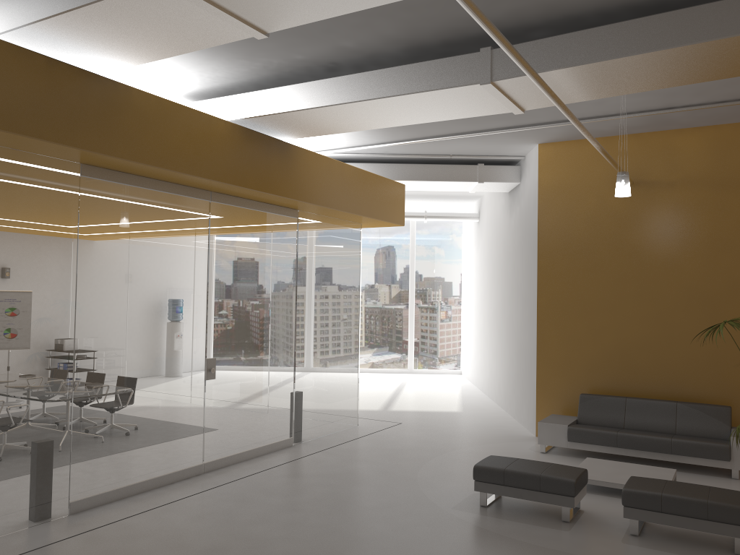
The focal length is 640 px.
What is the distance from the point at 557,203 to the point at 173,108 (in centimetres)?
590

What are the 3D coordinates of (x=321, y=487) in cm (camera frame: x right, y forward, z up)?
(-53, 695, -228)

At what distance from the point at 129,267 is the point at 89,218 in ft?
2.14

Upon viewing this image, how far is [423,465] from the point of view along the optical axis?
7.98 meters

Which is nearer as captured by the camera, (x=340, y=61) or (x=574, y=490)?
(x=574, y=490)

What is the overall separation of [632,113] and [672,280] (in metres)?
2.40

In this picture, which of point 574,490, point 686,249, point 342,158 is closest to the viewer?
point 574,490

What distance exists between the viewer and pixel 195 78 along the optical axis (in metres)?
7.22

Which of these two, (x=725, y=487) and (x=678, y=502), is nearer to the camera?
(x=678, y=502)

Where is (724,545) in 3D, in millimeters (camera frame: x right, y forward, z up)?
(3033, 5483, -2291)

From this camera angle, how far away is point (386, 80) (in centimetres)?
627

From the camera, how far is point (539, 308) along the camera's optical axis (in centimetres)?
982

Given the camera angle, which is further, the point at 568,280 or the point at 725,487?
the point at 568,280

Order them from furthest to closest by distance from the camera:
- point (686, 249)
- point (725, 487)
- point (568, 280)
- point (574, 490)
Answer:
point (568, 280) → point (686, 249) → point (725, 487) → point (574, 490)

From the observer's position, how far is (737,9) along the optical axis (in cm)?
478

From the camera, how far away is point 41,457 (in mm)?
5701

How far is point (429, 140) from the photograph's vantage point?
9.63m

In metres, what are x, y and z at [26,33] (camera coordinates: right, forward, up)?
(-2.73, 5.09, 1.94)

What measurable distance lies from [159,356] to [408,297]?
37.9 feet

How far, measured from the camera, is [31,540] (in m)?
5.32

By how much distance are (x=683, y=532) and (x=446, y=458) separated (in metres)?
3.15

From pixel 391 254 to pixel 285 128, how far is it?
10.6 meters

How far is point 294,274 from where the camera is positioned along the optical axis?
352 inches
